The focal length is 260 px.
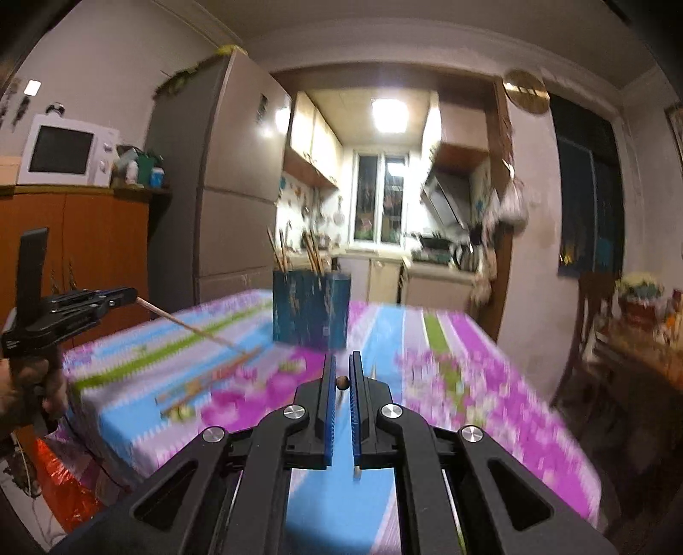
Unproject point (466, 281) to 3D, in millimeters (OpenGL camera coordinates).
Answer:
(816, 59, -1561)

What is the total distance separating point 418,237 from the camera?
2.261 m

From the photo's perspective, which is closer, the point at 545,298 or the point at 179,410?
the point at 179,410

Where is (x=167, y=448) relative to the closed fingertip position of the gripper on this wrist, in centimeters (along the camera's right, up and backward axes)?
(-16.5, -11.3, -4.7)

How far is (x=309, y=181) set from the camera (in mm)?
3046

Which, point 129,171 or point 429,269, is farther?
point 429,269

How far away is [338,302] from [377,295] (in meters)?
2.758

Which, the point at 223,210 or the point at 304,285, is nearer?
the point at 304,285

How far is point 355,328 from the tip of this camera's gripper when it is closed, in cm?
46.8

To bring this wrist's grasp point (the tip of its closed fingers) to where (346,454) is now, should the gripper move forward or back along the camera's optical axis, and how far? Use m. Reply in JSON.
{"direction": "forward", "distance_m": 0.085}

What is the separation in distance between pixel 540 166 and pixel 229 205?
1.686m

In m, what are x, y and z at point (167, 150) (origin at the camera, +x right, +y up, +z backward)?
(-0.796, 0.650, -0.894)

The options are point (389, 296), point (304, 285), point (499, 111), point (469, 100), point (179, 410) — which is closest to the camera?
point (179, 410)

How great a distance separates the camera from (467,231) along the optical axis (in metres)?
2.090

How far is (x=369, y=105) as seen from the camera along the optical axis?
2.139 meters

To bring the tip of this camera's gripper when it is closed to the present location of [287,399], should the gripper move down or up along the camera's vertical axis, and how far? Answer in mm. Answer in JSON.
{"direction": "down", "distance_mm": 97}

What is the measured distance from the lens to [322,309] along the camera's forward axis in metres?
0.445

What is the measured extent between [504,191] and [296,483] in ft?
5.162

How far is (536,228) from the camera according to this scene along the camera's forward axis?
3.804ft

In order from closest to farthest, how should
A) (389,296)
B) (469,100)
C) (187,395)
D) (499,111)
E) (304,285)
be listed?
(187,395), (304,285), (499,111), (469,100), (389,296)

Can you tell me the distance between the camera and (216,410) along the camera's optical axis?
255mm

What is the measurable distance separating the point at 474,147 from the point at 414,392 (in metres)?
1.745

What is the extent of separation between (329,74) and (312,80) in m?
0.150

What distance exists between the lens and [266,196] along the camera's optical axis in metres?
1.236

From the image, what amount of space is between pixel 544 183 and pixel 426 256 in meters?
1.184

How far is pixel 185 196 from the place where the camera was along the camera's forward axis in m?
0.876

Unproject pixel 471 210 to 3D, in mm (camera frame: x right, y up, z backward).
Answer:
(1141, 701, -2019)
